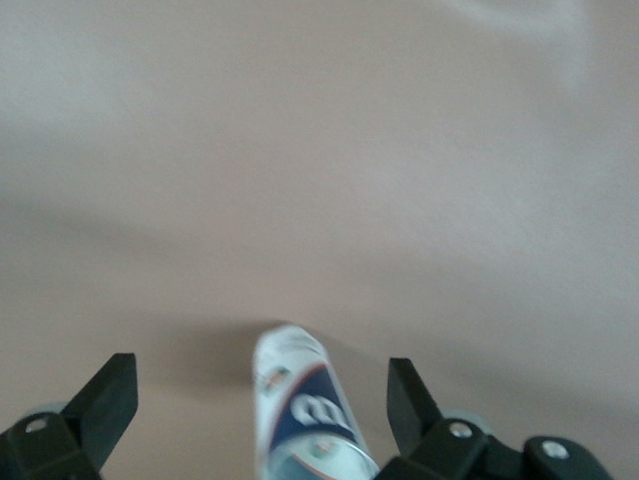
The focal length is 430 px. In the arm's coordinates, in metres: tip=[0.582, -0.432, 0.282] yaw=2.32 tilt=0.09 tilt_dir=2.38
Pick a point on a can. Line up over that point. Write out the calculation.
Can: at (303, 415)
Spot straight below the gripper: (254, 258)
Error right in the picture ≈ 0.029 m
Error up in the picture ≈ -0.082 m
Picture right, in the arm's axes = (cos(yaw), sin(yaw)) = (cos(2.32), sin(2.32)) = (-0.681, 0.732)
Picture up, in the arm's axes = (-sin(yaw), cos(yaw)) = (-0.732, -0.681)
Move = error right × picture right + error up × picture up = 0.029 × (-0.681, 0.732) + (-0.082) × (-0.732, -0.681) = (0.040, 0.077) m
Target = tip + move = (0.582, -0.432) + (0.040, 0.077) = (0.622, -0.355) m
Distance to move = √(0.040² + 0.077²) = 0.087 m
Lined up before moving (within 0.02 m)? 0.087 ≥ 0.02, so no
